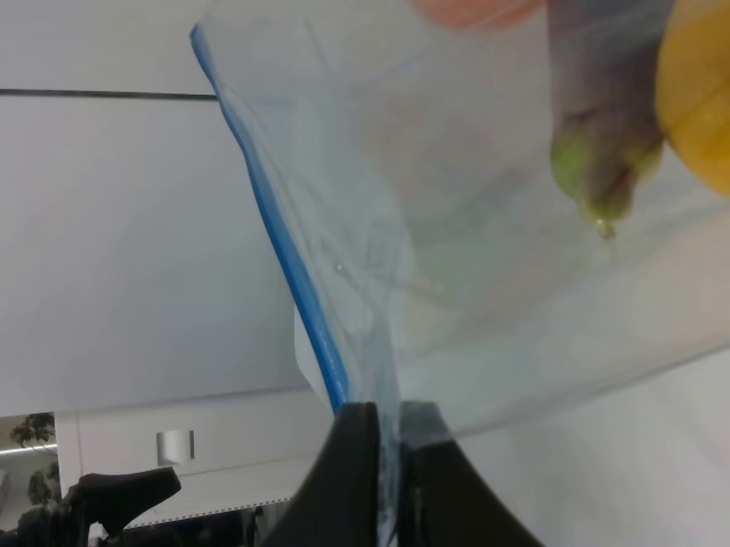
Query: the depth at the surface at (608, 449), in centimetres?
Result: Its depth is about 32.8 centimetres.
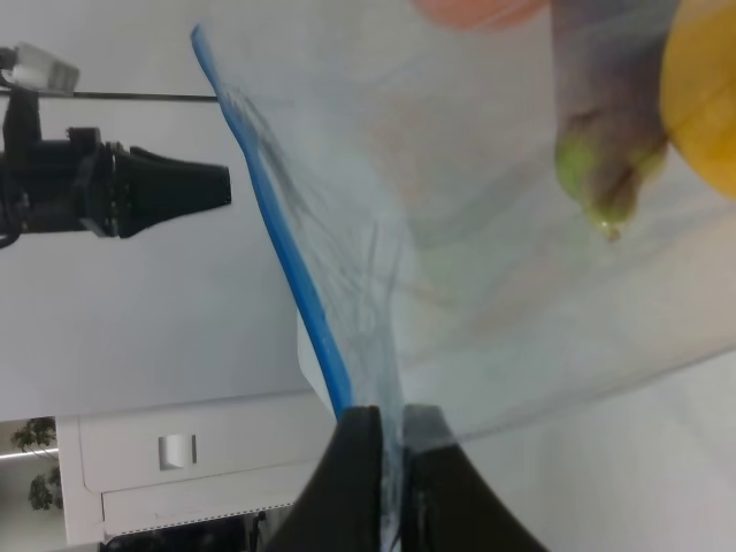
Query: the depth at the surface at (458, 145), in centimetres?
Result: Its depth is about 40.8 centimetres.
